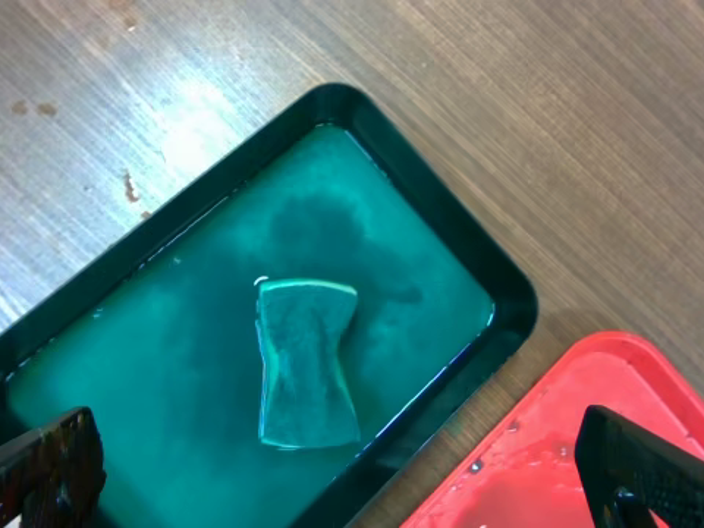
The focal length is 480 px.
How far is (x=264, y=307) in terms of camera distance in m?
0.26

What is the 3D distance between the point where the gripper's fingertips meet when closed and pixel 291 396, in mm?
170

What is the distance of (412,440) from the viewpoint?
26.6 cm

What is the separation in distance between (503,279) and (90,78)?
281 mm

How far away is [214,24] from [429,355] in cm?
25.4

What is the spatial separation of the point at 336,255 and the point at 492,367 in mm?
112

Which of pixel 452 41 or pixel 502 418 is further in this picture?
pixel 452 41

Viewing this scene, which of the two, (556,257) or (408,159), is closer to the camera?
(408,159)

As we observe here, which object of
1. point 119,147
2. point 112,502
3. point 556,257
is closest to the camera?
point 112,502

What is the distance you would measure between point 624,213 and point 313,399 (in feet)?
0.84

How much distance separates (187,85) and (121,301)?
0.14 meters

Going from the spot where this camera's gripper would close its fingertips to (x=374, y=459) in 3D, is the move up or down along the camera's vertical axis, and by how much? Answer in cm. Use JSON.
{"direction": "down", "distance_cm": 8.1}

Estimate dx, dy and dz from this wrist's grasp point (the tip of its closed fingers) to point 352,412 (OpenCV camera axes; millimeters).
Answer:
(3, 50, 172)

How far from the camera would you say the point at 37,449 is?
0.07 m

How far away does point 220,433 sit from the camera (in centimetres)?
27.1

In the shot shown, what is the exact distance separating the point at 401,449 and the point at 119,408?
16.0 centimetres

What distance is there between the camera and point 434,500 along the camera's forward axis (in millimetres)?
283

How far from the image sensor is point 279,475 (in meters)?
0.28

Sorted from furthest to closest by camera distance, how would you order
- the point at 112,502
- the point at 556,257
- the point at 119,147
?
the point at 556,257, the point at 119,147, the point at 112,502

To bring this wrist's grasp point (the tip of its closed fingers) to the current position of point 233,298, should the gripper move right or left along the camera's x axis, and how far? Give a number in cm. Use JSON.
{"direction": "left", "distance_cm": 6.7}

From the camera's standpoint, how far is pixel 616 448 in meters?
0.08

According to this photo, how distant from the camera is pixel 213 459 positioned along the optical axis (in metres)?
0.27

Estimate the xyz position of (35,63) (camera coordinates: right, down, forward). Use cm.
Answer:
(-19.2, -12.1, 28.2)

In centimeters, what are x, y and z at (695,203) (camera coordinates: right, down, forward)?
(25.6, -4.5, 35.7)

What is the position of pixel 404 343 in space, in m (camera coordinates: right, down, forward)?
(0.032, 0.050, 0.298)

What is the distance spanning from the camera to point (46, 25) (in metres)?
0.29

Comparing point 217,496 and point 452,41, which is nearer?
point 217,496
